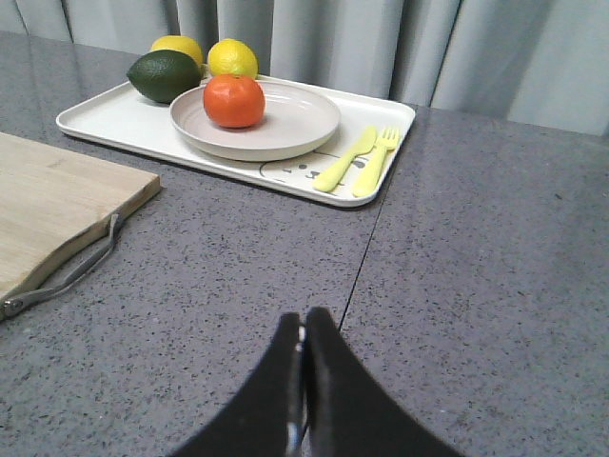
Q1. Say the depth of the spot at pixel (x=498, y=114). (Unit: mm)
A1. Roughly 691 millimetres from the viewpoint.

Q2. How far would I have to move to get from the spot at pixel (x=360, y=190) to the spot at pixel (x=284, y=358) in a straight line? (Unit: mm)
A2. They're about 379 millimetres apart.

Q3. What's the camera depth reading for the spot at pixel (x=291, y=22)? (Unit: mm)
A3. Approximately 678 millimetres.

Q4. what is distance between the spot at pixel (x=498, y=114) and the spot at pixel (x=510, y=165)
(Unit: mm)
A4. I get 182 millimetres.

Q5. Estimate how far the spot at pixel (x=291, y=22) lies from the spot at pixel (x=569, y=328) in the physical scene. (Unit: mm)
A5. 536 millimetres or so.

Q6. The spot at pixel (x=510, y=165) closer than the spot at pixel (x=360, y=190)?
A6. no

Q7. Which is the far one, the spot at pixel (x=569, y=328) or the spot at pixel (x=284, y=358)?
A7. The spot at pixel (x=569, y=328) is the more distant one.

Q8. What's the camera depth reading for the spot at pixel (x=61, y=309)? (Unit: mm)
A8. 325 millimetres from the camera.

